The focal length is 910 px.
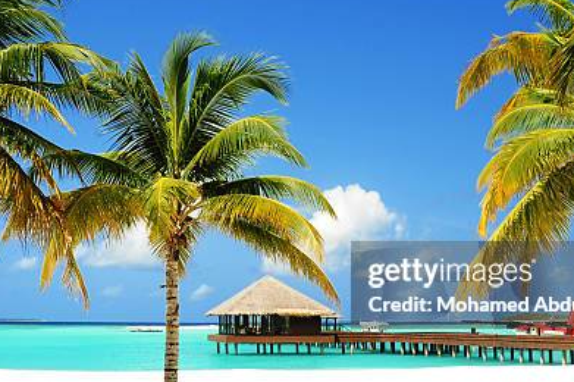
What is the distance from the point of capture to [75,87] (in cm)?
1184

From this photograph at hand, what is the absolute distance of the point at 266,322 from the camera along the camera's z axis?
156 ft

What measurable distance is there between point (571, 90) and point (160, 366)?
114 feet

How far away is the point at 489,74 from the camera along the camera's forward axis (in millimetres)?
13453

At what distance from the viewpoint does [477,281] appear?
1315cm

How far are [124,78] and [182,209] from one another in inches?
81.7

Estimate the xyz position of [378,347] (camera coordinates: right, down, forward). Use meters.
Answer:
(5.56, 9.55, 55.80)

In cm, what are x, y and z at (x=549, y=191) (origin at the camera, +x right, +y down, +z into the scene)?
(366, 1, 1275)

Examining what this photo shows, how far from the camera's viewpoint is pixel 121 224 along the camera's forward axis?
12907 mm

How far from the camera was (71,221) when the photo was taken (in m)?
12.0

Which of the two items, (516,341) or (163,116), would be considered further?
(516,341)

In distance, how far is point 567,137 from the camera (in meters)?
11.1

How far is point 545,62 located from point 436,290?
128 ft

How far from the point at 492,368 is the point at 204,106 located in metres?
21.9

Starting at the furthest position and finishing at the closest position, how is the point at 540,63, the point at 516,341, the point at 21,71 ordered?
1. the point at 516,341
2. the point at 540,63
3. the point at 21,71

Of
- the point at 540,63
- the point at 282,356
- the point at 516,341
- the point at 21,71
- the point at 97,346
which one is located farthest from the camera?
the point at 97,346

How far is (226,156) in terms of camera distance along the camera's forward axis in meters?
13.4

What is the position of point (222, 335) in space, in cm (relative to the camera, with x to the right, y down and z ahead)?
(-344, 768, 4837)

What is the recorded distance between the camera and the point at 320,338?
46.8 metres

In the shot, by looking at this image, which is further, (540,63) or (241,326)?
(241,326)

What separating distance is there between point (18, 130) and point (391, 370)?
76.2 feet

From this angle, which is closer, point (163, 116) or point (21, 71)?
point (21, 71)

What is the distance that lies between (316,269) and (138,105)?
3.62 m
